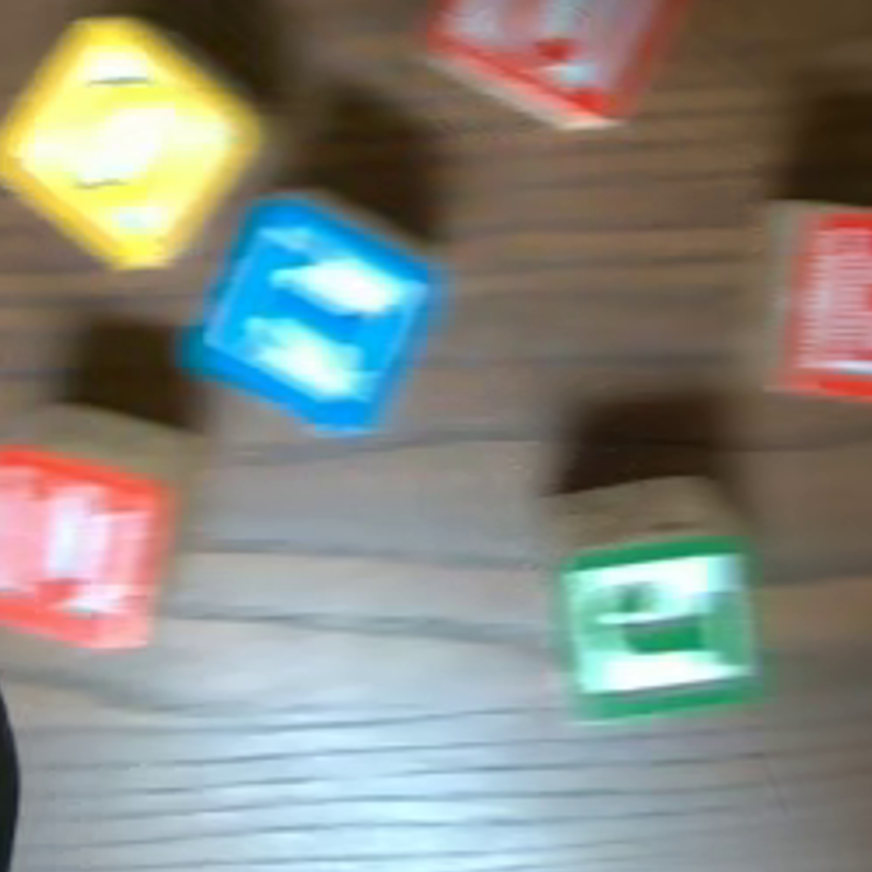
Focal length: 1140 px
Question: the depth at the yellow cube located at (x=127, y=145) in millimeters? Leave out the unit.
Answer: 177

Question: How wide does the yellow cube located at (x=127, y=145) measure in millimeters? Leave out the unit.
Answer: 34

Question: Looking at the green block located at (x=656, y=607), how wide is it in millimeters? Leave out the unit.
Answer: 30

Question: Looking at this photo, what's the depth of the green block located at (x=656, y=607) in millimeters? Leave out the unit.
Answer: 183

